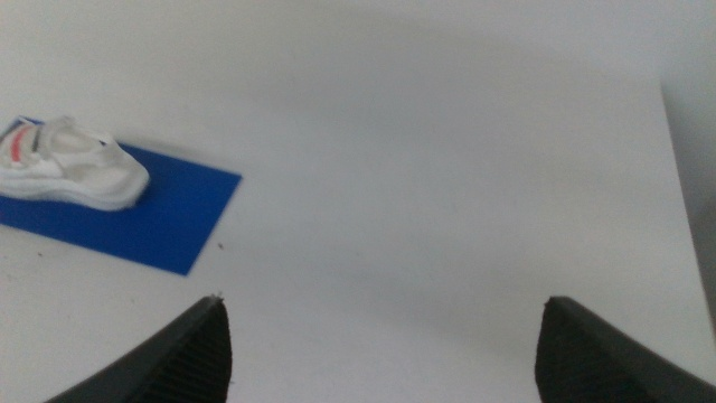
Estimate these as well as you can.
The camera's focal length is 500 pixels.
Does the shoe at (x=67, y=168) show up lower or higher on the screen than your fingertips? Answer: higher
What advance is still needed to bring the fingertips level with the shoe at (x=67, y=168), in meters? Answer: 0.244
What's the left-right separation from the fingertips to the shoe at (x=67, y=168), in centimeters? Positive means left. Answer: +21.3
